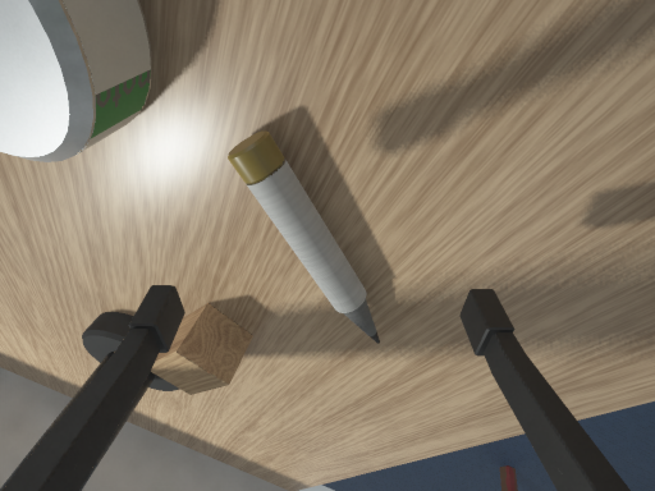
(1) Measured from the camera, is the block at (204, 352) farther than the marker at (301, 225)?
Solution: yes
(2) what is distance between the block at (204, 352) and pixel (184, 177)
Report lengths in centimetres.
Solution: 10.8cm
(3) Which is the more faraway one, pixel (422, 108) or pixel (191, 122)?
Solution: pixel (191, 122)
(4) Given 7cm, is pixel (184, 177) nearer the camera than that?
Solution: no
